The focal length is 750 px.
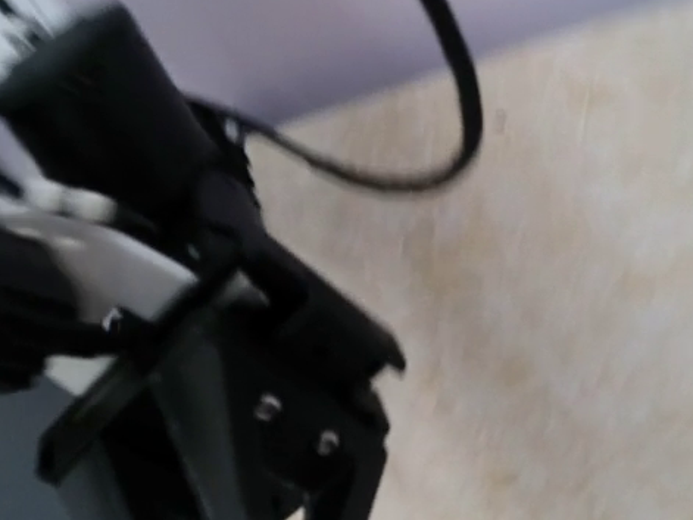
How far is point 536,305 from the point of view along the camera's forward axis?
0.49m

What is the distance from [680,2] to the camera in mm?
643

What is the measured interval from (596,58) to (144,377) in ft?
1.82

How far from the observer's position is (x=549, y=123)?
59.3cm

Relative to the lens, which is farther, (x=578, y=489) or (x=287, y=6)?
(x=287, y=6)

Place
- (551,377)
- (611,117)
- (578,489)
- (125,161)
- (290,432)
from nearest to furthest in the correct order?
(290,432)
(125,161)
(578,489)
(551,377)
(611,117)

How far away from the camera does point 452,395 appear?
18.40 inches

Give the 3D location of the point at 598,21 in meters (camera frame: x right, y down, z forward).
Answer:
(0.254, -0.241, 0.713)

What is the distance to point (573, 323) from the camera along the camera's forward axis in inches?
18.59

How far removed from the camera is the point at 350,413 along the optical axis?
0.663ft

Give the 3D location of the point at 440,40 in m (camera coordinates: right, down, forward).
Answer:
(0.090, -0.211, 0.702)

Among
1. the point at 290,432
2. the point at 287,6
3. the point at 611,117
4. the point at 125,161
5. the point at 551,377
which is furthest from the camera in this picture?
the point at 287,6

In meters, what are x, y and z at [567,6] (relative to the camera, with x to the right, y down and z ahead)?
(0.216, -0.249, 0.696)

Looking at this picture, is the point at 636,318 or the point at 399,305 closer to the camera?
the point at 636,318

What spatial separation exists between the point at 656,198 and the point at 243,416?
1.414ft

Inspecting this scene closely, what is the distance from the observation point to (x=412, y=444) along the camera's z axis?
1.492 ft

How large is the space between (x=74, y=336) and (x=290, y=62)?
56.7cm

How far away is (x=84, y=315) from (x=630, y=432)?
13.12 inches

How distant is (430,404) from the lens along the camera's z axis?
0.47 metres

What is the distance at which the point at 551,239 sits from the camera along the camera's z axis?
0.52 m

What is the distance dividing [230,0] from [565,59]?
30.4 centimetres

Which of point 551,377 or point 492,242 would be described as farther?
point 492,242

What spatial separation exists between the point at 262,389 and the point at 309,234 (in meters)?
0.42
